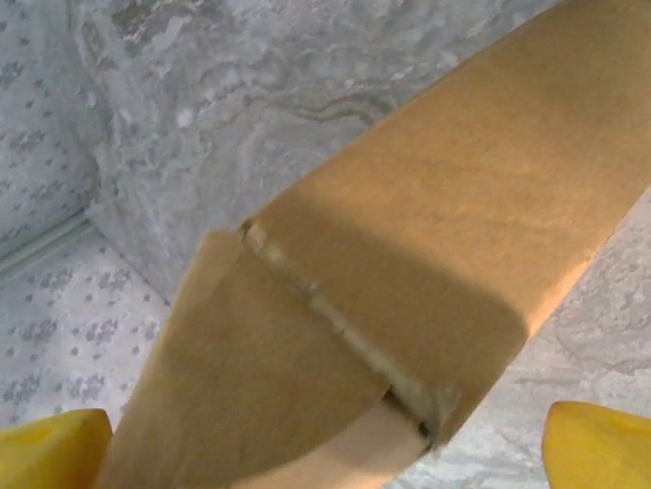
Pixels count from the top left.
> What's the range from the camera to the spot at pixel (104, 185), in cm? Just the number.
68.4
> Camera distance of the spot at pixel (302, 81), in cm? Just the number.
30.3
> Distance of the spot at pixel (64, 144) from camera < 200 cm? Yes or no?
Yes.
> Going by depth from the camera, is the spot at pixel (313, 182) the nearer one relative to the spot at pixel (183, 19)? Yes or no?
Yes.
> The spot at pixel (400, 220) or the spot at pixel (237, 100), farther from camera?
spot at pixel (237, 100)
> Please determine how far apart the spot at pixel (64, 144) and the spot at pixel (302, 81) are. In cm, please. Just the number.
57.4
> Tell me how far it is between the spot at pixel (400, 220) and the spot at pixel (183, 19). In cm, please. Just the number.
30.8
